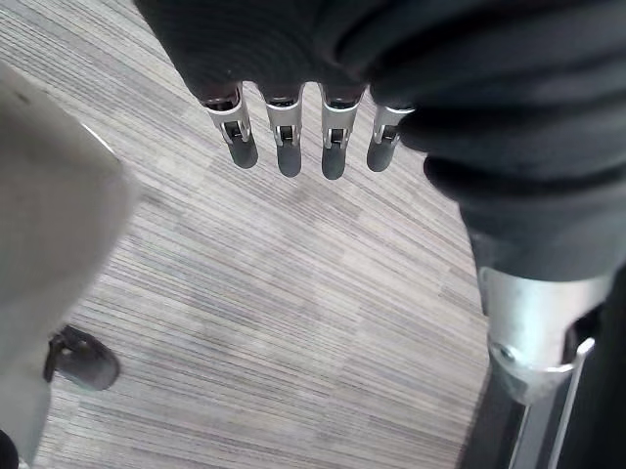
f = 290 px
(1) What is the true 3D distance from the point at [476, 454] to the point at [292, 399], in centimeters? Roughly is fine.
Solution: 56 centimeters.
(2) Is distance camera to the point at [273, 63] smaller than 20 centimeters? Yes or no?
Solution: Yes.
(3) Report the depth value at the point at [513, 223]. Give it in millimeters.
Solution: 64 millimeters.
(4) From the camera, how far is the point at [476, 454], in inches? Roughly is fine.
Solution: 32 inches.
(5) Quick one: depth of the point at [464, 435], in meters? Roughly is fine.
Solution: 0.84 meters.
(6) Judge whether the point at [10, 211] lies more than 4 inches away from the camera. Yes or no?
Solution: Yes.
